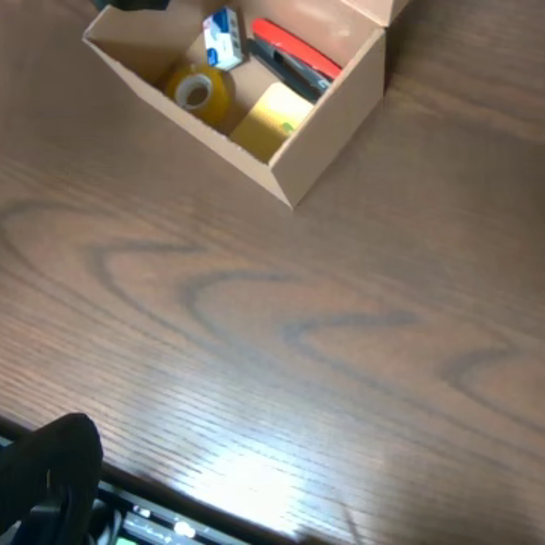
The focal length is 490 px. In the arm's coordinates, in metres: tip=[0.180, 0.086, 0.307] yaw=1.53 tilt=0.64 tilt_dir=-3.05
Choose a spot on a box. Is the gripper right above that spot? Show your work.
Box: pixel (141, 40)
Where the gripper would land: (366, 389)
Error right in the picture ≈ -0.192 m
Error up in the picture ≈ 0.297 m
Picture right, in the arm's axes = (cos(yaw), sin(yaw)) = (cos(1.53), sin(1.53)) = (0.041, 0.999)
Picture up, in the arm's axes = (-sin(yaw), cos(yaw)) = (-0.999, 0.041)
Move = error right · picture right + error up · picture up = -0.192 · (0.041, 0.999) + 0.297 · (-0.999, 0.041) = (-0.305, -0.180) m
New position = tip + move = (0.180, 0.086) + (-0.305, -0.180) = (-0.125, -0.094) m
Distance to move = √((-0.305)² + (-0.180)²) = 0.354 m
Lined up (within 0.02 m)? 0.354 ≥ 0.02, so no
